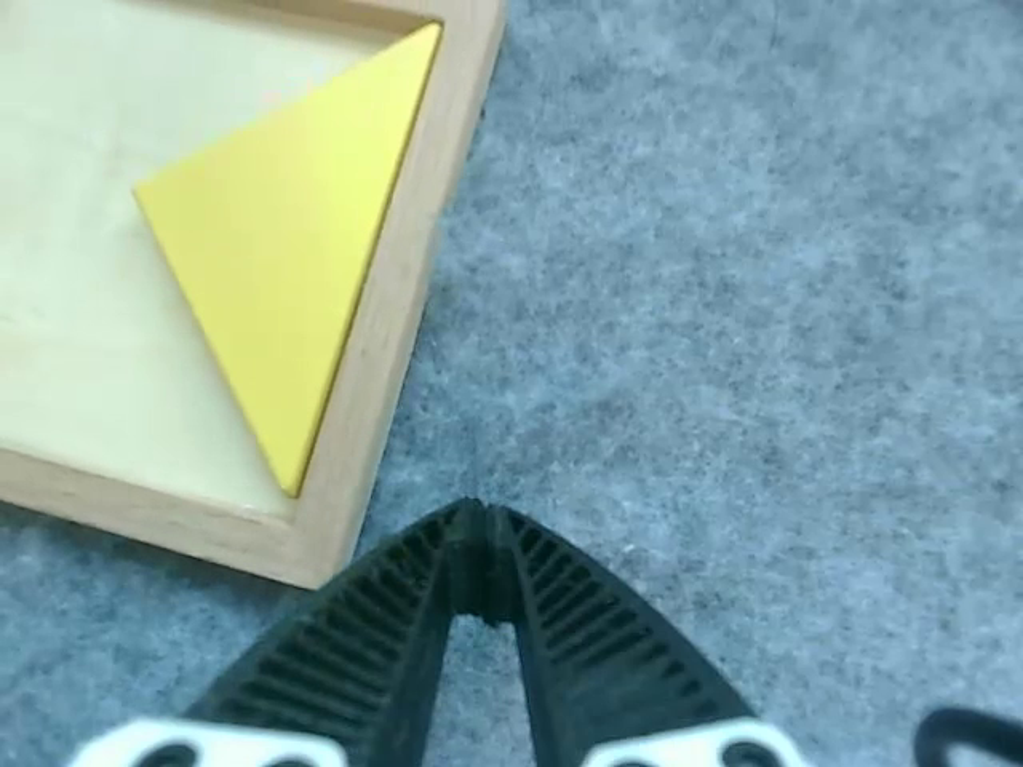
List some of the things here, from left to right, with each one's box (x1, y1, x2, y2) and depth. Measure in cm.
- wooden tray: [0, 0, 504, 586]; 14.0 cm
- yellow triangle block: [134, 24, 440, 495]; 13.5 cm

